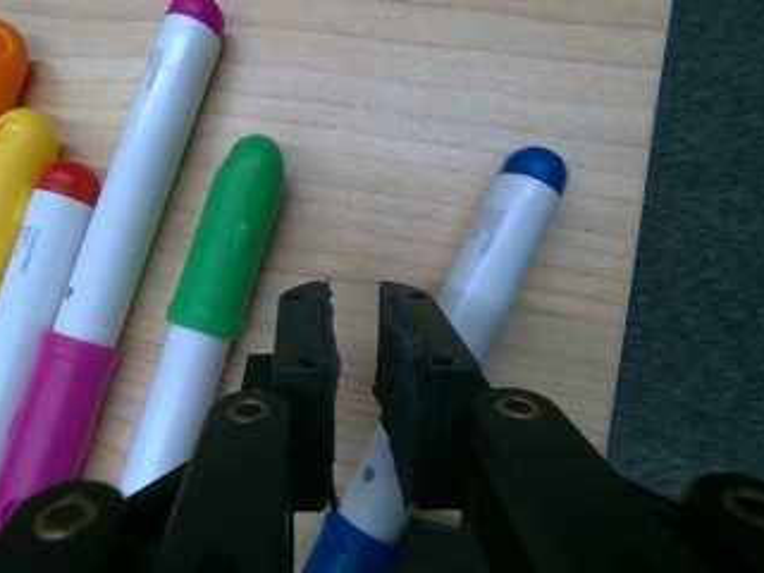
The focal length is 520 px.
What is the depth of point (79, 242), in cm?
12.5
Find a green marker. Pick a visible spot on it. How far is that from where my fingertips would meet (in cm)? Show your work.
Where the fingertips would meet: at (348, 316), depth ≈ 11.2 cm
Green marker: at (208, 306), depth ≈ 11.4 cm
Ahead = object depth − fingertip depth = 11.4 − 11.2 = 0.2 cm
Right of the fingertips ≈ -3.0 cm
Down from the fingertips ≈ -0.2 cm
Total distance = √(ahead² + right² + down²) = √(0.2² + (-3.0)² + (-0.2)²) = 3.0 cm
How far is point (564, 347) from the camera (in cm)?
11.9
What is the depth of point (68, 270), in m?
0.12
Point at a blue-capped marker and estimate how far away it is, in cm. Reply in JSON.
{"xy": [354, 547], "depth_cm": 10.8}
